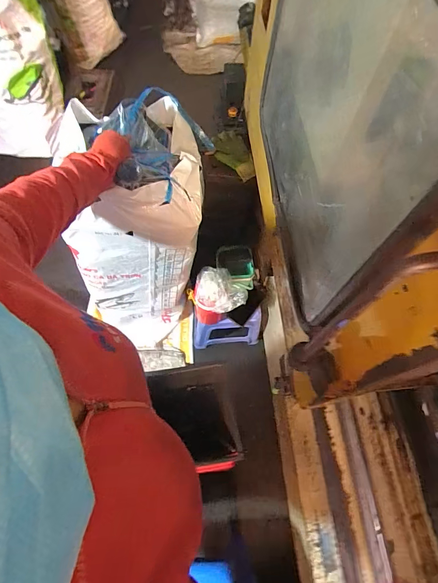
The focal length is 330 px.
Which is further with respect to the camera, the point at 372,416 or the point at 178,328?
the point at 178,328

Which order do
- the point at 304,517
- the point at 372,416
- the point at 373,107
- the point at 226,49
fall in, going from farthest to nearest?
the point at 226,49, the point at 304,517, the point at 372,416, the point at 373,107

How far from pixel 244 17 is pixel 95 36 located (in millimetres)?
1440

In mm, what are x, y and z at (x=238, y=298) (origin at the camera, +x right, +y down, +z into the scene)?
(62, 23, 1016)

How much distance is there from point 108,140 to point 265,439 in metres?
1.151

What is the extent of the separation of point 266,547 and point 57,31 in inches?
115.12

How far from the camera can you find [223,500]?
1201 millimetres

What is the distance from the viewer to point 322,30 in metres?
0.563

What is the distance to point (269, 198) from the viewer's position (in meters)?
0.852

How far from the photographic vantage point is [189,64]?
2286 millimetres

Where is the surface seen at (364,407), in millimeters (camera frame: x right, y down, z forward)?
(264, 211, 594)

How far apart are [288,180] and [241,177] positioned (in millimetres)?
621

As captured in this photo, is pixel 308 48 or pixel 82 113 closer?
pixel 308 48

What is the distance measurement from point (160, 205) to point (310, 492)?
91.3cm

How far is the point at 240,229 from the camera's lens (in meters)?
1.281

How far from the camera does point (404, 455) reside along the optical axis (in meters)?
0.554

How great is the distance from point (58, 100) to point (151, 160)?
1.421 metres

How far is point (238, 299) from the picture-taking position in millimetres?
1016

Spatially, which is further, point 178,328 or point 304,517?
point 178,328

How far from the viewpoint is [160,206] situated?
0.692 m

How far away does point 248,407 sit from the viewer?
52.54 inches

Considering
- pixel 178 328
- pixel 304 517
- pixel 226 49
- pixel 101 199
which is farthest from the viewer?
pixel 226 49

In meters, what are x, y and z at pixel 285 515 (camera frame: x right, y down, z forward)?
(0.227, 0.764, 1.117)
